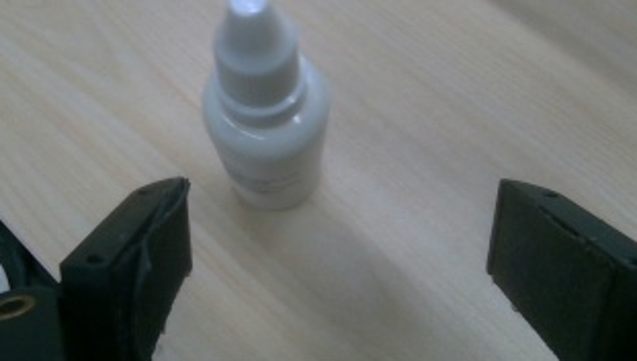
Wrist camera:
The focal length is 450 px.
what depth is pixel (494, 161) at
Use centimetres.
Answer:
I'd estimate 16 cm.
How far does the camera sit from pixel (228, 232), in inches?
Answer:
About 6 in from the camera.
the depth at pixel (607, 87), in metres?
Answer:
0.17 m or so.
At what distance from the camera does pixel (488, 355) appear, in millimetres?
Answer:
About 138 mm.
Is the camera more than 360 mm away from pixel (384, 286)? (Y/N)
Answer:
N
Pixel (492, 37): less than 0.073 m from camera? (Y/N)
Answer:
N
